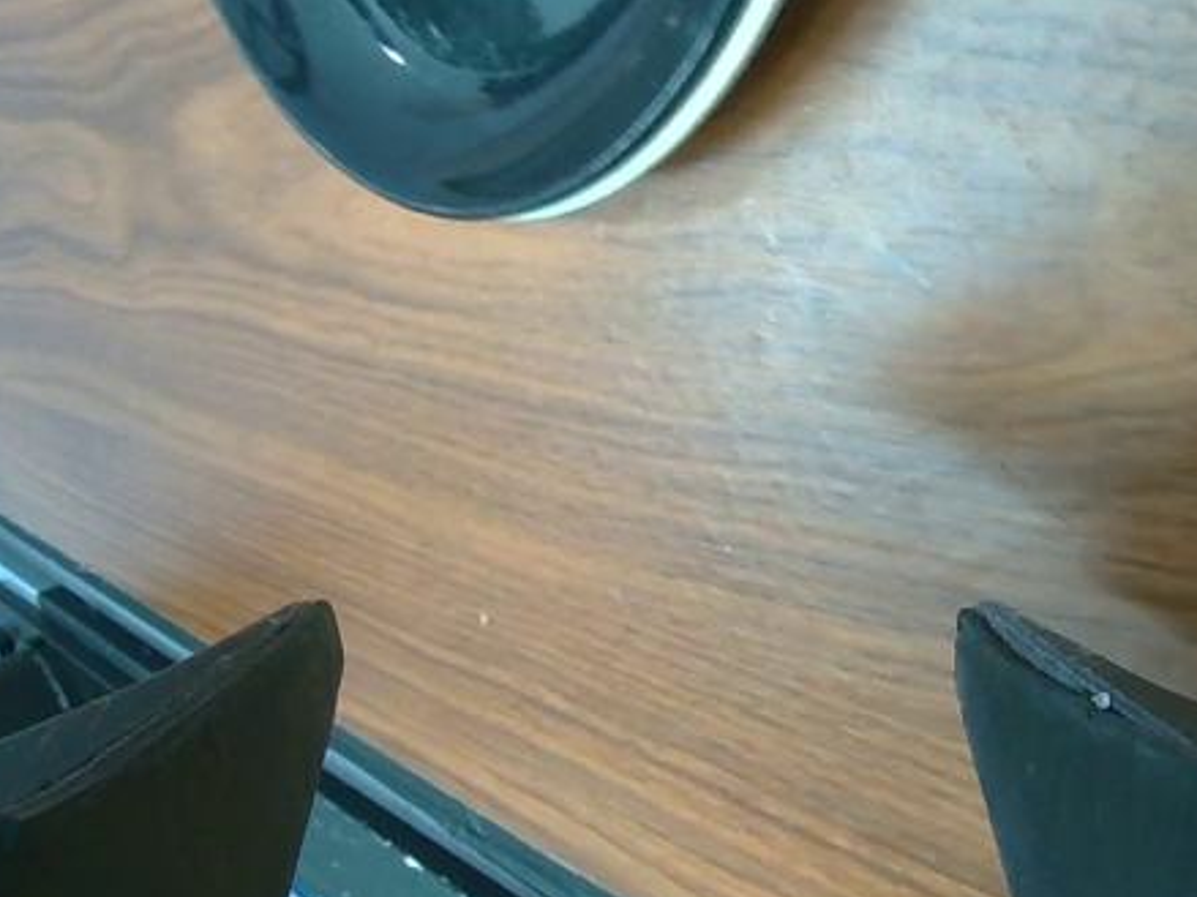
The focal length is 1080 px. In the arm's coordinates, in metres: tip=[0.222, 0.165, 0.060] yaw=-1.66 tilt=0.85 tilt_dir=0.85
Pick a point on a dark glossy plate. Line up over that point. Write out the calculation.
Dark glossy plate: at (500, 12)
Spot straight below the gripper: (845, 507)
Offset right in the picture ≈ -0.056 m
Offset up in the picture ≈ 0.077 m
Picture right, in the arm's axes = (cos(yaw), sin(yaw)) = (cos(-1.66), sin(-1.66)) = (-0.089, -0.996)
Picture up, in the arm's axes = (-sin(yaw), cos(yaw)) = (0.996, -0.089)
Move = offset right * picture right + offset up * picture up = -0.056 * (-0.089, -0.996) + 0.077 * (0.996, -0.089) = (0.082, 0.049) m
Target = tip + move = (0.222, 0.165) + (0.082, 0.049) = (0.304, 0.214) m
Length of the move = sqrt(0.082^2 + 0.049^2) = 0.096 m
Already lined up (within 0.02 m)? 0.096 >= 0.02, so no
